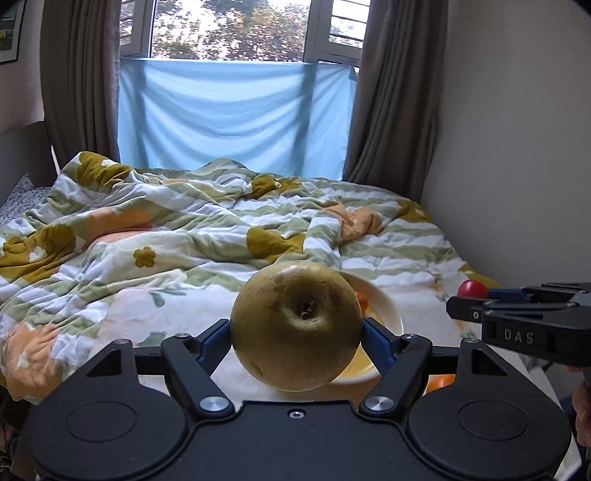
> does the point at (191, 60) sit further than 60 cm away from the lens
yes
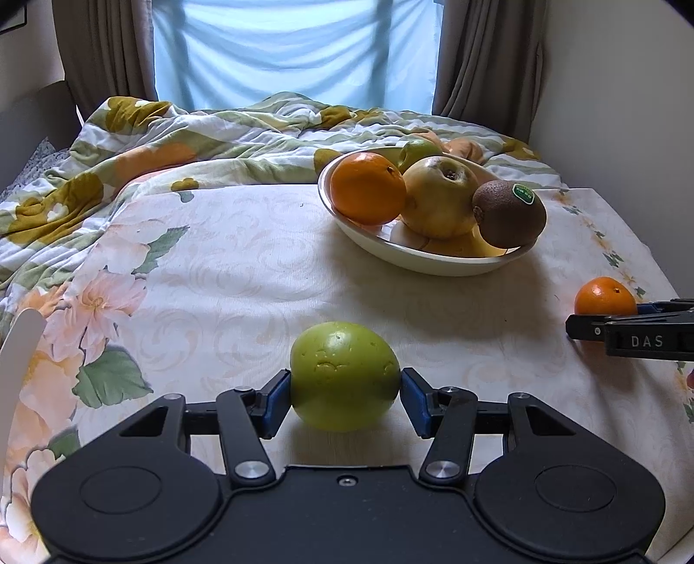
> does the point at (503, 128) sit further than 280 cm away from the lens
no
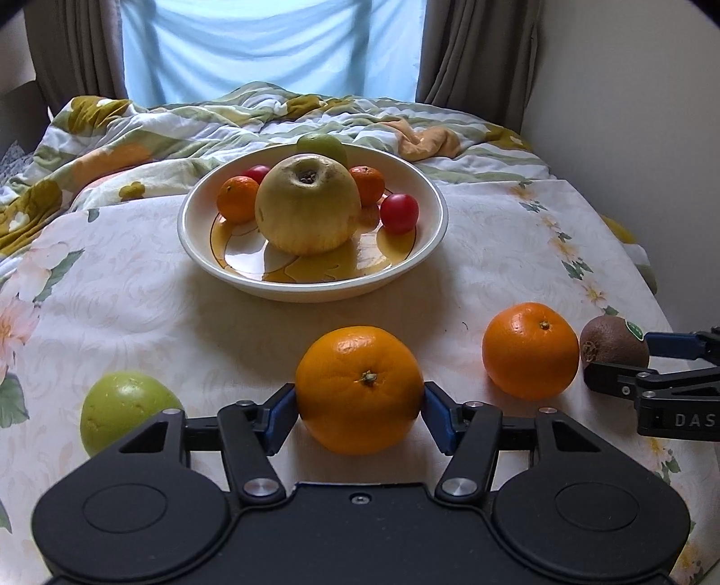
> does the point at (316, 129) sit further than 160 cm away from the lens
no
